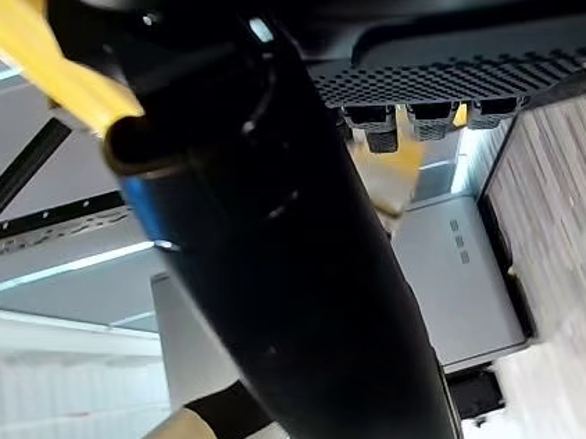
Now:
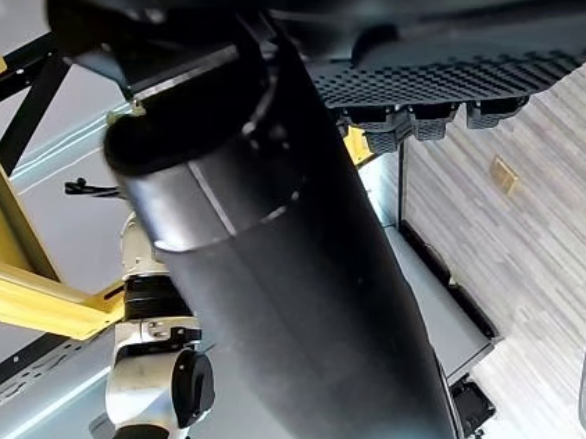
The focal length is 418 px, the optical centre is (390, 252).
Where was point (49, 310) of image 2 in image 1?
hidden
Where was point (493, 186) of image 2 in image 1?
out of view
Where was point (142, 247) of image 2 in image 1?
hidden
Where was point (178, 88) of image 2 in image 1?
on the gripper
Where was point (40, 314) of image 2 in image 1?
hidden
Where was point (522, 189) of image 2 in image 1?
out of view
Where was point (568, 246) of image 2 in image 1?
out of view
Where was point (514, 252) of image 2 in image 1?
out of view
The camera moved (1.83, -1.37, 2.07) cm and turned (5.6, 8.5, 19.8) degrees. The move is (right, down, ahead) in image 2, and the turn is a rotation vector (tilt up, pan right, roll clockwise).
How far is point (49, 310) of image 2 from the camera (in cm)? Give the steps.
In image 1: hidden, so can't triangulate
Depth ≈ 47.9 cm
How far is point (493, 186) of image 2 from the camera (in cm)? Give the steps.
In image 1: out of view, so can't triangulate
Depth ≈ 150.0 cm
